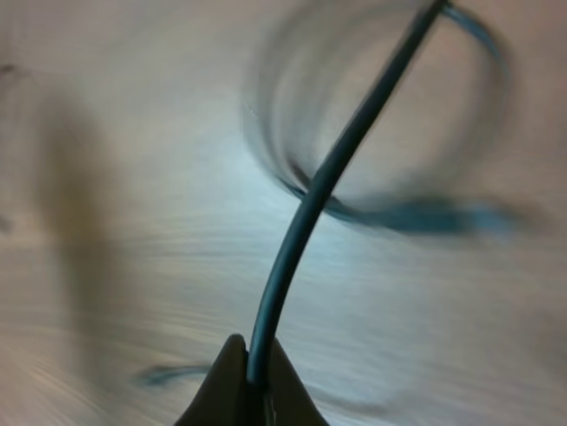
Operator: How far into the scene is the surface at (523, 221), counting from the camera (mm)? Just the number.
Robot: 139
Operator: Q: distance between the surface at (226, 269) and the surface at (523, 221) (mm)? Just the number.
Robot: 153
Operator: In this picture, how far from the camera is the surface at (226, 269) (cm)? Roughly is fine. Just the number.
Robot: 23
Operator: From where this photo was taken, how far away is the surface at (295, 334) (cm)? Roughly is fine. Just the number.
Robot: 20
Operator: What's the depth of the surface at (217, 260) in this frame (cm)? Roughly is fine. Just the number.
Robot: 24
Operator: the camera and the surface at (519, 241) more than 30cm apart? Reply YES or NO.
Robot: NO
